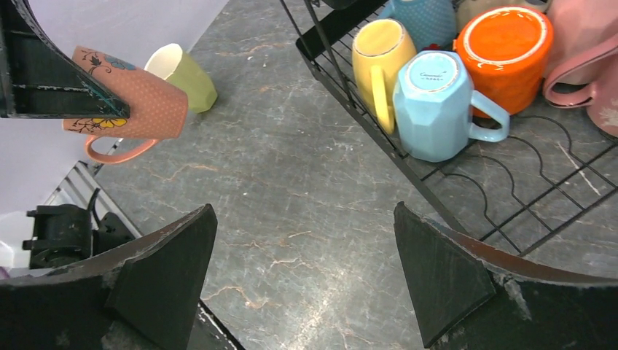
1. If the light blue cup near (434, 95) is nudged a bit to the left in the camera view, does the horizontal gap between it and the pink mug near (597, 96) shrink? Answer in JSON.
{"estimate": "no"}
2. Seen from the wrist camera, if the light blue cup were carried over to a box held by the gripper, which way would the light blue cup move, left or right? Answer in JSON.
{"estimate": "left"}
3. In this photo, which edge of the pink mug faces toward the blue flower near (116, 62): right or left? Answer in JSON.
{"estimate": "left"}
4. If the camera pans right, will the blue flower near (116, 62) drift toward the middle of the frame? Answer in JSON.
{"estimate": "no"}
